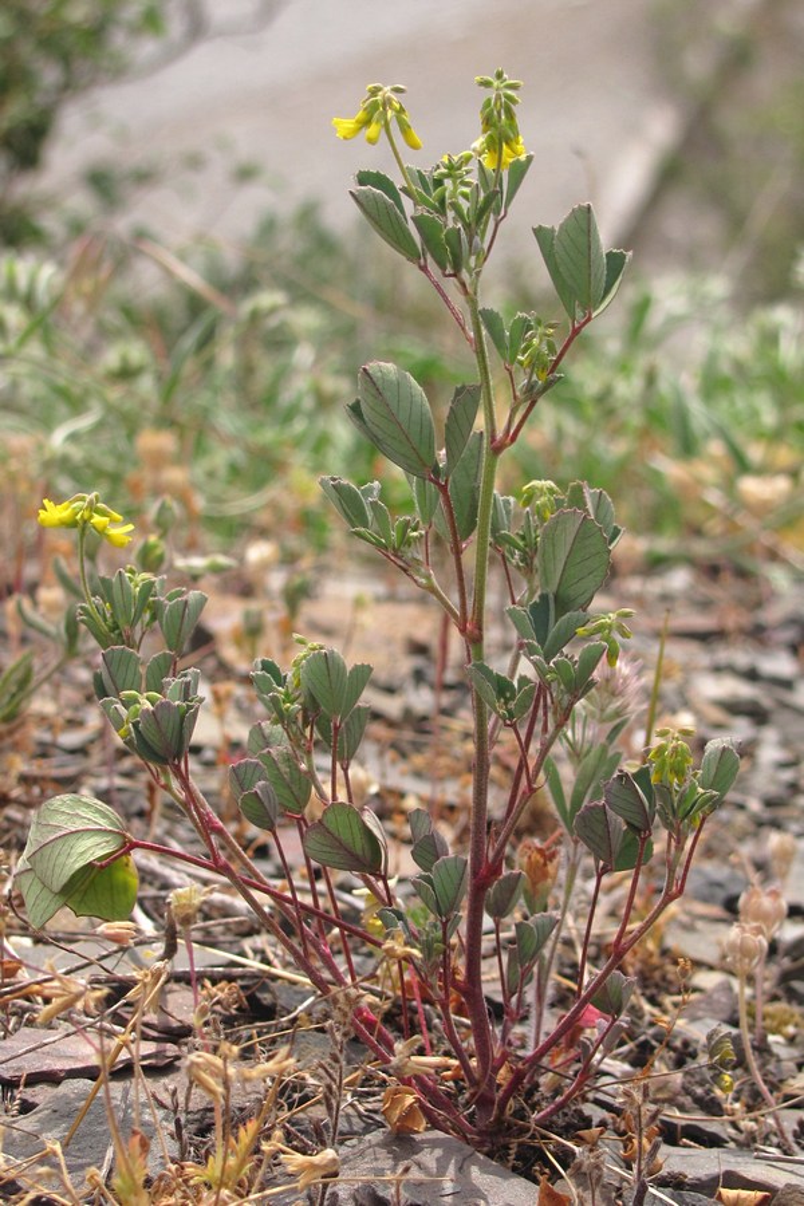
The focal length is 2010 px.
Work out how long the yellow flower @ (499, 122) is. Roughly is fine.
2 cm.
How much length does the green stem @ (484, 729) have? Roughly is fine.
17 cm.
